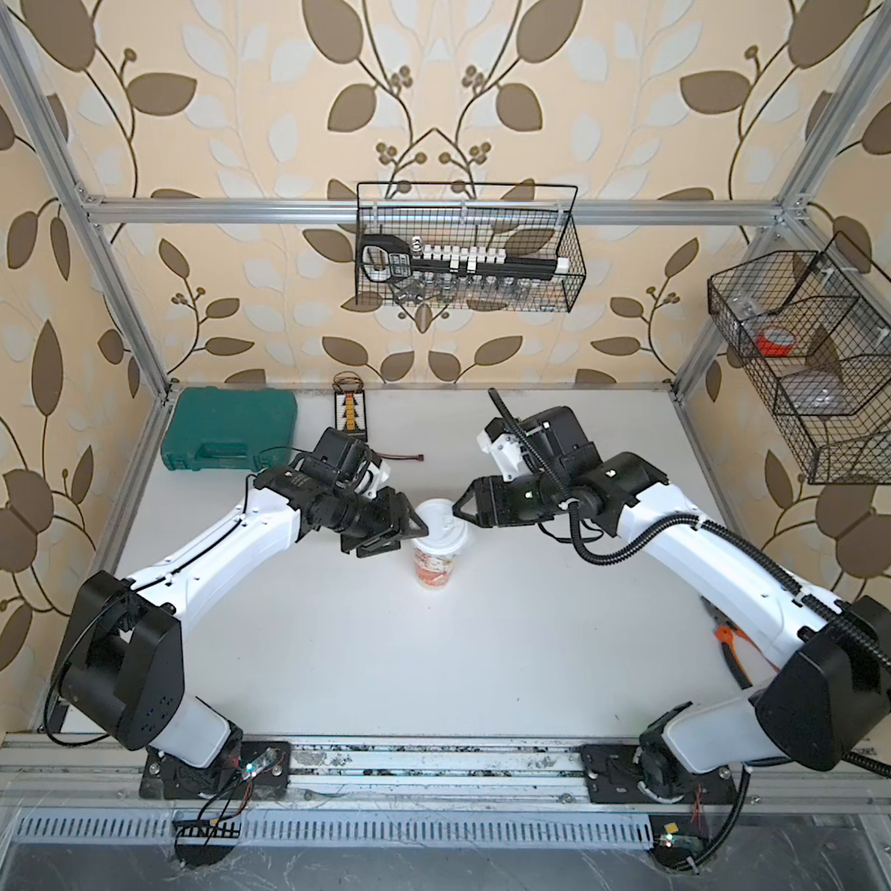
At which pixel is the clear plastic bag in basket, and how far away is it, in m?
(811, 389), 0.806 m
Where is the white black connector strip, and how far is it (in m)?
(441, 255), 0.831 m
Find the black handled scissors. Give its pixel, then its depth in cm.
(392, 244), 81.8 cm
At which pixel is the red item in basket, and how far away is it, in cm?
(769, 347), 83.4 cm
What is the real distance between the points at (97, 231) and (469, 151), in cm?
66.0
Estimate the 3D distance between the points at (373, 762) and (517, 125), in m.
0.973
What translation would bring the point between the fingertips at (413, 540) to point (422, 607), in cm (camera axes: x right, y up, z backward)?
2.0, -13.3, -10.6
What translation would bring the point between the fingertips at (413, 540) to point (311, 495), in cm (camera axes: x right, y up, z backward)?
-12.3, 8.7, 20.9
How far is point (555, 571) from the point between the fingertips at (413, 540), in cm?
29.1
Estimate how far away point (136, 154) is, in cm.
89.0
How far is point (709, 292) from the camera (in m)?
0.885
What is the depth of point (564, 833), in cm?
71.4
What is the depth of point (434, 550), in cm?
80.1
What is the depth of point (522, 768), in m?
0.766
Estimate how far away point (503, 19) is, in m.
0.750
